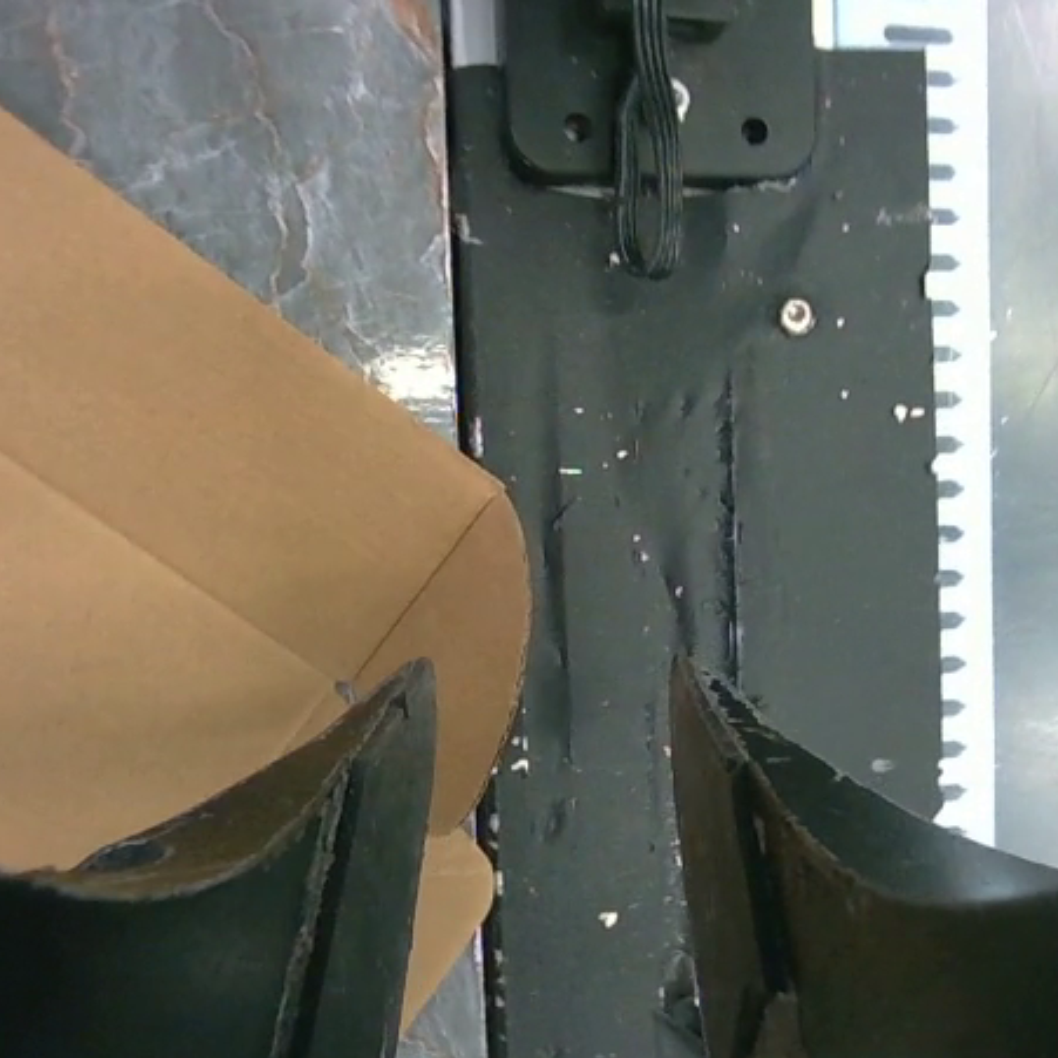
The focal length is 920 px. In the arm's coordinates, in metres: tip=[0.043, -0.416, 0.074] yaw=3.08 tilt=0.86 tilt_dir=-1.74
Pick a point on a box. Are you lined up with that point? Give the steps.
Box: pixel (106, 540)
Where the gripper would land, going straight down: (523, 651)
Gap right in the image ≈ -0.089 m
Gap up in the image ≈ 0.025 m
Image right, in the arm's axes = (cos(yaw), sin(yaw)) = (cos(3.08), sin(3.08)) = (-0.998, 0.062)
Image up, in the arm's axes = (-sin(yaw), cos(yaw)) = (-0.062, -0.998)
Move = gap right · image right + gap up · image up = -0.089 · (-0.998, 0.062) + 0.025 · (-0.062, -0.998) = (0.087, -0.030) m
Goal = tip + move = (0.043, -0.416) + (0.087, -0.030) = (0.130, -0.446) m
Length of the move = √(0.087² + (-0.030)²) = 0.092 m
Lined up (within 0.02 m)? 0.092 ≥ 0.02, so no
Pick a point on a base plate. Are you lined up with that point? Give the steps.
Base plate: pixel (737, 470)
Where the gripper would land, going straight down: (523, 651)
Gap right in the image ≈ 0.052 m
Gap up in the image ≈ 0.040 m
Image right, in the arm's axes = (cos(yaw), sin(yaw)) = (cos(3.08), sin(3.08)) = (-0.998, 0.062)
Image up, in the arm's axes = (-sin(yaw), cos(yaw)) = (-0.062, -0.998)
Move = gap right · image right + gap up · image up = 0.052 · (-0.998, 0.062) + 0.040 · (-0.062, -0.998) = (-0.054, -0.037) m
Goal = tip + move = (0.043, -0.416) + (-0.054, -0.037) = (-0.011, -0.453) m
Length of the move = √((-0.054)² + (-0.037)²) = 0.065 m
Lined up (within 0.02 m)? 0.065 ≥ 0.02, so no
